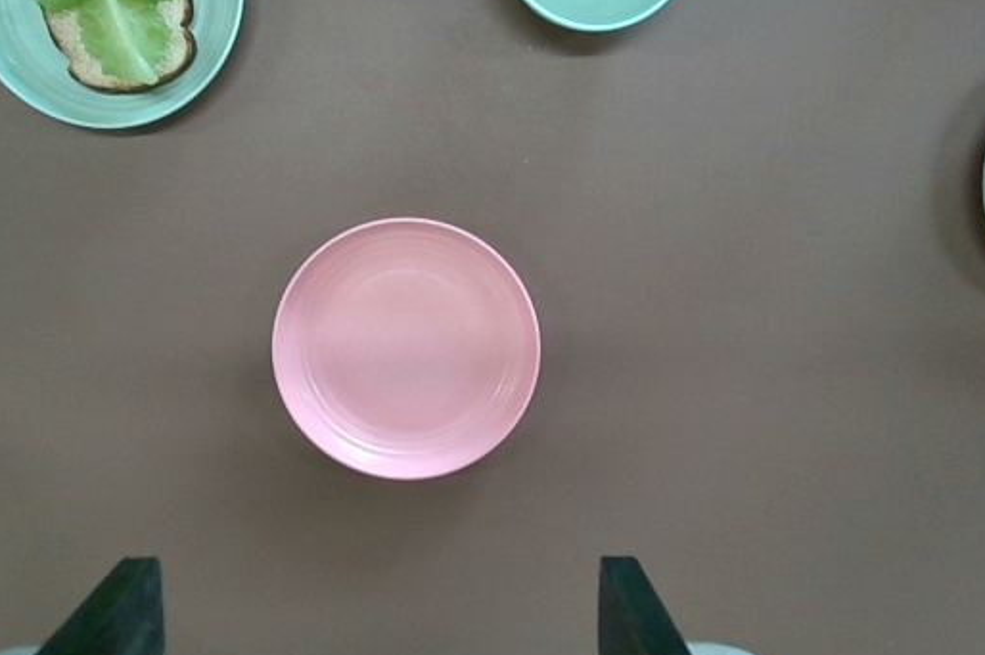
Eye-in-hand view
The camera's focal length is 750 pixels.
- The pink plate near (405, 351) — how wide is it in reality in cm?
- 19.7 cm
